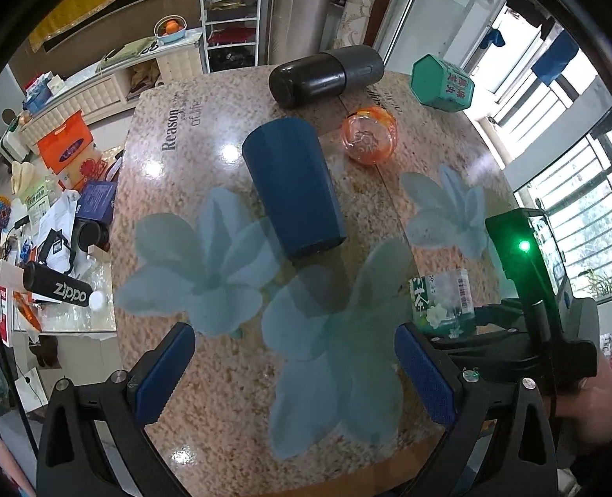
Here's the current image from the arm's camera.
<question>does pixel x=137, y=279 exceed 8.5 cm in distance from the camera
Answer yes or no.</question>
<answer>yes</answer>
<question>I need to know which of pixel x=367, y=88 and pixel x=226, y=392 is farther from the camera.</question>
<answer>pixel x=367, y=88</answer>
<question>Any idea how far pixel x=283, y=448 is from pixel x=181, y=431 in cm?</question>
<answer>10.1 cm</answer>
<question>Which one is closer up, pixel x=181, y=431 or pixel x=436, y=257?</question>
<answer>pixel x=181, y=431</answer>
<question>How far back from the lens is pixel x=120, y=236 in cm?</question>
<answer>20.8 cm</answer>
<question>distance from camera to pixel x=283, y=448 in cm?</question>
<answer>16.9 cm</answer>
